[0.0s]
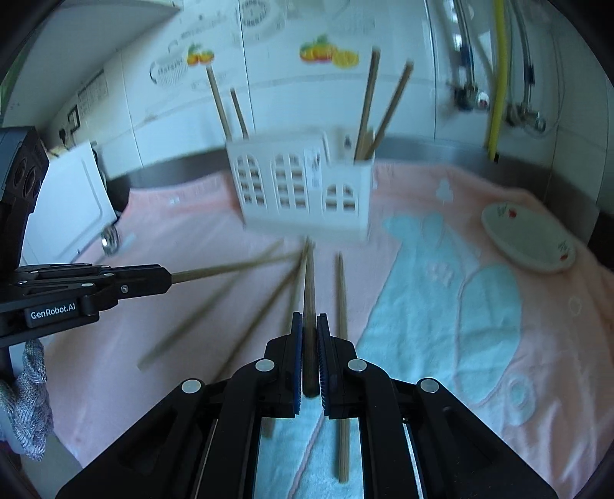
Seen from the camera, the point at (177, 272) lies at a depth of 28.9 cm.
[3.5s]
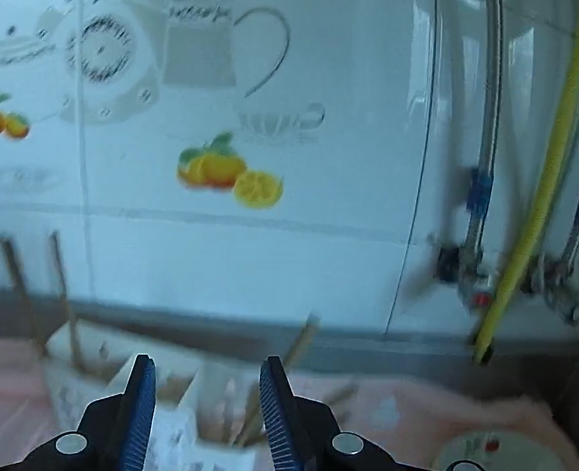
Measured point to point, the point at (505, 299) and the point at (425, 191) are 15.6 cm apart.
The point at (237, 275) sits 41.2 cm from the camera.
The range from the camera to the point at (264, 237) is 39.8 cm.
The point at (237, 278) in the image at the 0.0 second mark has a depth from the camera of 27.1 cm.
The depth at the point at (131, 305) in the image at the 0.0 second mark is 24.5 cm.
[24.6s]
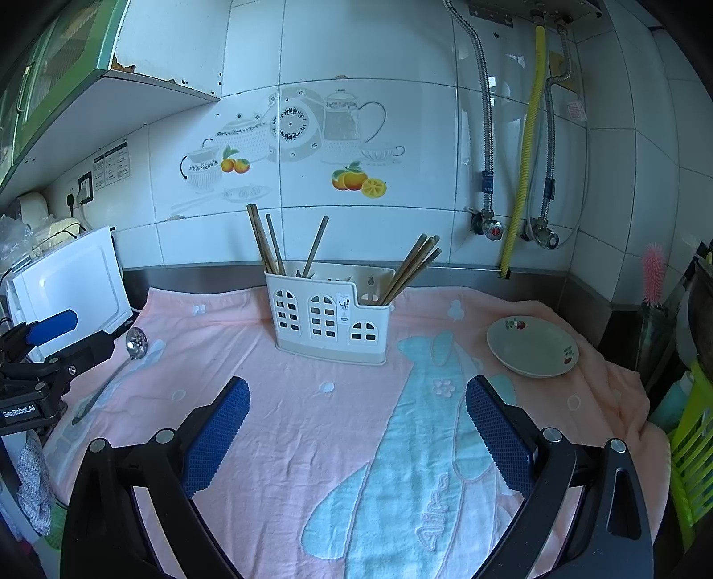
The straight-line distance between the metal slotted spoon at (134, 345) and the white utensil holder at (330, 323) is 40.7 cm.
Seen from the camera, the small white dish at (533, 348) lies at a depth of 43.2 cm.
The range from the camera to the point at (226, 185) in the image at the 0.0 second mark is 40.9 cm.
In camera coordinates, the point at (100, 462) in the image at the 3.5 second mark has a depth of 6.6 cm.
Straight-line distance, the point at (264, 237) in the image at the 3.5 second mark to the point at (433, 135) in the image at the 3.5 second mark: 19.2 cm.
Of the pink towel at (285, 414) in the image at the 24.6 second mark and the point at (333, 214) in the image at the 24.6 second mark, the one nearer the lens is the pink towel at (285, 414) in the image at the 24.6 second mark.
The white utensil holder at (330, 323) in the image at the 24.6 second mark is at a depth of 41.1 cm.
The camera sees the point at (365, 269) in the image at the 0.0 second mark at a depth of 26.5 cm.
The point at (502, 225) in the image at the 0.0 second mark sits 28.9 cm from the camera.
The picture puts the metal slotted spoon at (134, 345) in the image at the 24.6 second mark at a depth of 41.0 cm.
